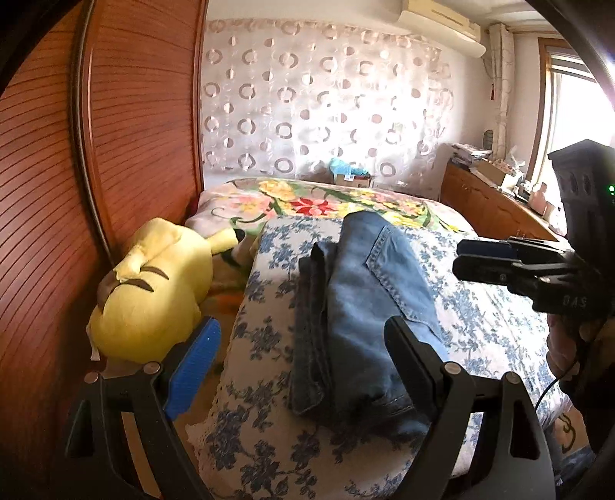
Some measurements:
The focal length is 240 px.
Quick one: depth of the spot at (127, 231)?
around 563 mm
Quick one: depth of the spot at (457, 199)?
around 1752 mm
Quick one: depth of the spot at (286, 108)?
around 1616 mm
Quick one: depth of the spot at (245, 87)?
around 1493 mm
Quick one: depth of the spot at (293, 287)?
around 314 mm
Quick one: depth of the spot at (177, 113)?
around 726 mm
